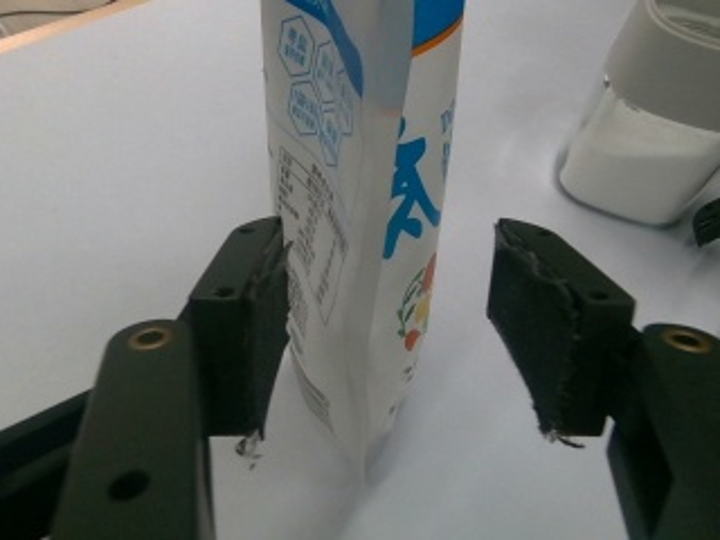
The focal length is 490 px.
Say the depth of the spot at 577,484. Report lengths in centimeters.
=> 19.3 centimeters.
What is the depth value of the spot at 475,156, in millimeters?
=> 305 millimeters.
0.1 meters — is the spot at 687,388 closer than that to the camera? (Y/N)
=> Y.
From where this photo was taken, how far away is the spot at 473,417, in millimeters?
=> 207 millimeters.
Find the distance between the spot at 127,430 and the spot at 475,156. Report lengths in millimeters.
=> 282 millimeters.
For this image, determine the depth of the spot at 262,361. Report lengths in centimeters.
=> 8.6 centimeters.
